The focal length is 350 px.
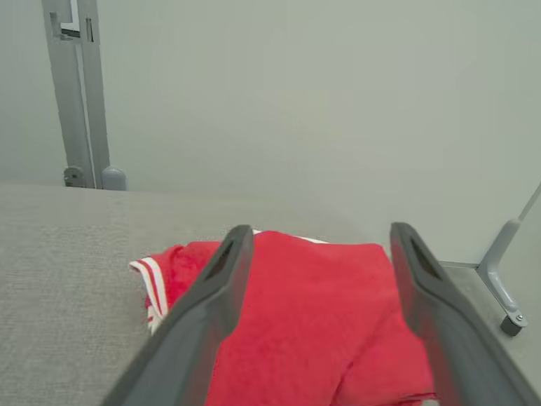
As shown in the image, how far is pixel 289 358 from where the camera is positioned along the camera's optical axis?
0.228 m

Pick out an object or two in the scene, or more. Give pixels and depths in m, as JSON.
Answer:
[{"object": "garment", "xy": [308, 334], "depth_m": 0.245}]

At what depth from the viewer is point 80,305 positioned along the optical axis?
28.4cm

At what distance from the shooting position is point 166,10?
1.839 ft

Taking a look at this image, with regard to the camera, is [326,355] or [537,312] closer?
[326,355]

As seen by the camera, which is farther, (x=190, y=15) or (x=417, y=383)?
(x=190, y=15)

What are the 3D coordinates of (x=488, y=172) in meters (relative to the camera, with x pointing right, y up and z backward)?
(0.508, 0.070, -0.757)

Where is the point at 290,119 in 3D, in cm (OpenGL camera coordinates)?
(3.9, 16.0, -66.9)

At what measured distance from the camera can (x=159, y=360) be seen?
0.067 metres

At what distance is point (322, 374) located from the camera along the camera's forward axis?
0.221m

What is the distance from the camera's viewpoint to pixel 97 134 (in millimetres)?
678

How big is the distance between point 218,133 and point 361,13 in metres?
0.331

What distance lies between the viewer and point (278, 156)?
2.344 ft

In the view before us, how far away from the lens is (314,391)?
0.212 metres

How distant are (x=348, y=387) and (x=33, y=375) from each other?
206mm

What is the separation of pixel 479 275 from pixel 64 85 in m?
1.113

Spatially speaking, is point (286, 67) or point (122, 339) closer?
point (122, 339)

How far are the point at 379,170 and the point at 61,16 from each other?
627 millimetres
